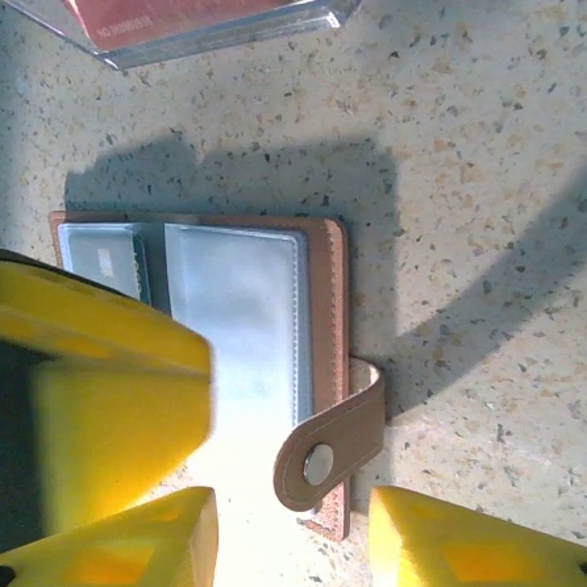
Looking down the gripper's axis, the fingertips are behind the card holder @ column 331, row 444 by 1 in.
